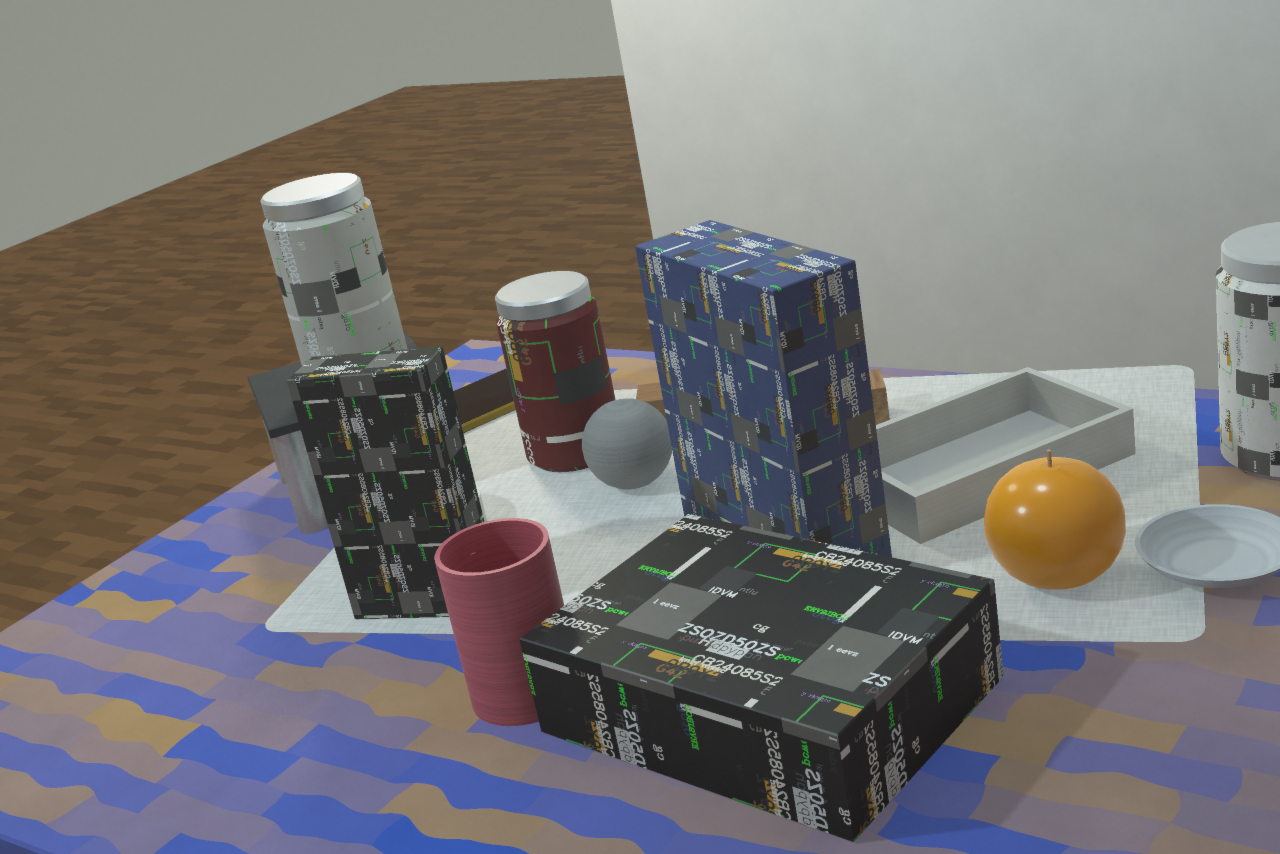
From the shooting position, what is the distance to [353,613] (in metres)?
1.035

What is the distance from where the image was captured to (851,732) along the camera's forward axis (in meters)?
0.730

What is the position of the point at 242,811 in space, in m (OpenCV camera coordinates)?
(-0.220, 0.212, 0.858)

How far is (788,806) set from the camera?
2.511ft

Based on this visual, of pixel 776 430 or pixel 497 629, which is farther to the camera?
pixel 776 430

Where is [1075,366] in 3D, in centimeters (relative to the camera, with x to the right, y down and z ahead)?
(44.1, -6.1, 157.2)

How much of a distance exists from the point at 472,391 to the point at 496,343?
14.0 cm

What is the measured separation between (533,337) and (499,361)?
0.307 meters

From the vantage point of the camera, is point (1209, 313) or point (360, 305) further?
point (1209, 313)

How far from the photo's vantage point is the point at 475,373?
1429 millimetres

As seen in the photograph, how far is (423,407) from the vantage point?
0.953m

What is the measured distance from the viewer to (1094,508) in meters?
0.881

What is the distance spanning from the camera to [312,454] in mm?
987

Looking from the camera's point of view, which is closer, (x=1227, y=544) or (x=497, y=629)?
(x=497, y=629)

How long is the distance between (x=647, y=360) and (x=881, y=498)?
0.451 metres

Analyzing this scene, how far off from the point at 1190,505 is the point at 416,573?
0.496 meters

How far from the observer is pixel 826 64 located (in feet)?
5.177
